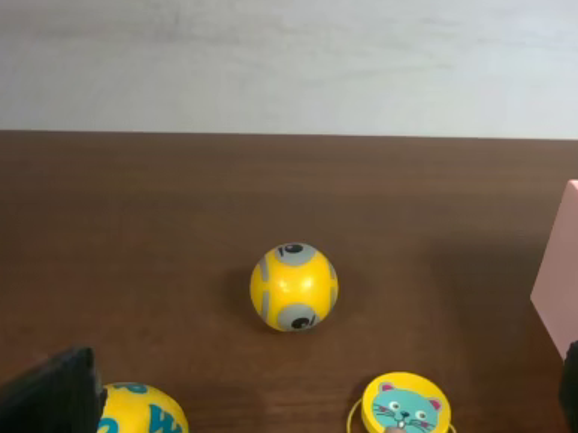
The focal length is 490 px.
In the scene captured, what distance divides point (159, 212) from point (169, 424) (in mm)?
275

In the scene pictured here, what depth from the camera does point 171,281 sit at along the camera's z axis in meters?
0.38

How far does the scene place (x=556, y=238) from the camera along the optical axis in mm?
308

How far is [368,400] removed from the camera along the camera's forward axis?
275 mm

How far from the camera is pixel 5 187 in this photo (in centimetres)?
51.2

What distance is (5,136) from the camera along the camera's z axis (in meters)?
0.62

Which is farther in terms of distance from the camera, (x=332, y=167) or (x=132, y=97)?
(x=132, y=97)

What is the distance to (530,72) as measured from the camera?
0.56 meters

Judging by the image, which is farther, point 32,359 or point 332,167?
point 332,167

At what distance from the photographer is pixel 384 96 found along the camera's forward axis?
58.9cm

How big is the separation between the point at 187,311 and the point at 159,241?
0.10m

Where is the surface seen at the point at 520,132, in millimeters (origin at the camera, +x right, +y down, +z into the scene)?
(303, -110, 604)

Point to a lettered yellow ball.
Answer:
(133, 429)

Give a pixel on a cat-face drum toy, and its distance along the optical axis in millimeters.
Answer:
[405,411], 267 millimeters

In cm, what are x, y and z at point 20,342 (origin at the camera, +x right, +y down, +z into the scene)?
(-17.3, 8.2, 33.4)

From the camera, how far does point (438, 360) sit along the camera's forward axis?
30.9cm

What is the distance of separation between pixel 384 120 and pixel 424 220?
20.1cm

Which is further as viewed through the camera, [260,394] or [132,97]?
[132,97]

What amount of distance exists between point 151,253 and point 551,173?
433 mm
